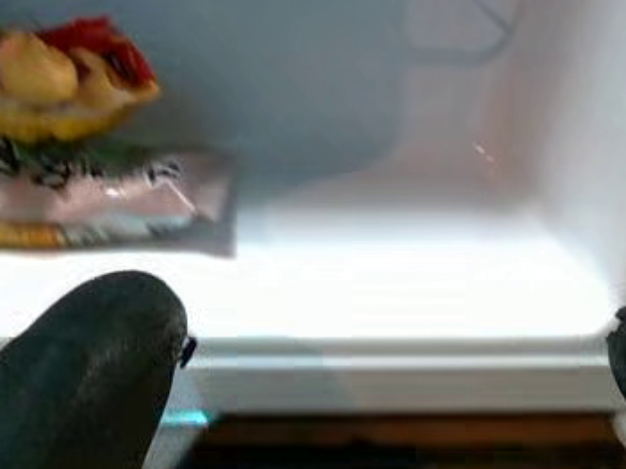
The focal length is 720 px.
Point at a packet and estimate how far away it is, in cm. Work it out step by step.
Location: (31, 125)
Edge pixels: (35, 30), (36, 142)
Apparent span = √((36 - 35)² + (142 - 30)²) = 112 px
Actual span ≈ 4.8 cm
Distance from the camera = focal length · actual span / apparent span = 720 · 4.8 / 112 = 30.9 cm
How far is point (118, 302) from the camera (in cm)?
8.5
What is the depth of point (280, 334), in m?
0.275
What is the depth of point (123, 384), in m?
0.080
